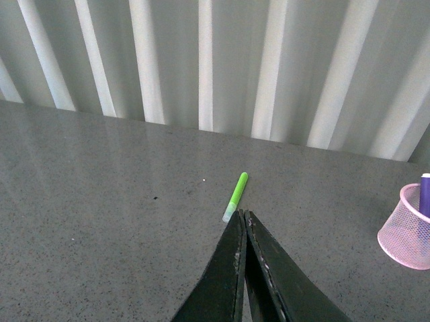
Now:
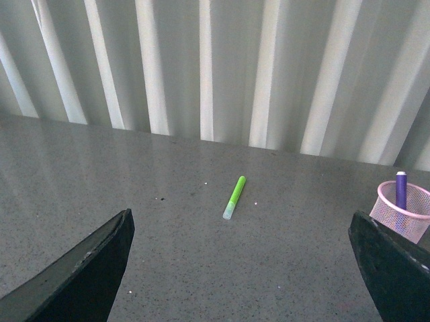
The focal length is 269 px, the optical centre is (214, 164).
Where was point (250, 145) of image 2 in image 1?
[252, 136]
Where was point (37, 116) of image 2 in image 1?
[21, 101]
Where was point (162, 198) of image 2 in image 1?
[155, 197]
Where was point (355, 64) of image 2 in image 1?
[374, 47]
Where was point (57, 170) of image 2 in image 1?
[40, 163]
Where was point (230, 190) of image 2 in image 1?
[230, 188]
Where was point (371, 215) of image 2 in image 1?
[389, 220]
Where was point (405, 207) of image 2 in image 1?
[429, 214]
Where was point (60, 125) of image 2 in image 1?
[46, 111]
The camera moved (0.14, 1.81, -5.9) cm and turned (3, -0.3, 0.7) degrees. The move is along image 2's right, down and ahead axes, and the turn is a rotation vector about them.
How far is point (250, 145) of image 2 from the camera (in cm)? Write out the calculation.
In image 1: (252, 136)
Lens distortion: small
Without the rotation = (252, 136) rotated by (-3, 0.3, -0.7) degrees = (253, 150)
Parallax in y = 150 - 145 = 5 px, too small to triangulate
Depth ≈ 76.6 cm
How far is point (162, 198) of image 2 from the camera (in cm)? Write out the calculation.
In image 1: (155, 197)
Lens distortion: small
Without the rotation = (155, 197) rotated by (-3, 0.3, -0.7) degrees = (157, 212)
Parallax in y = 212 - 198 = 14 px
Pixels from centre = 212 - 164 = 48 px
Depth = (focal length · move down - pixels from centre · move ahead) / parallax = (269 · 1.81 - 48 · (-5.9)) / 14 = (486.89 - (-283.2)) / 14 = 770.09 / 14 = 55.0 cm
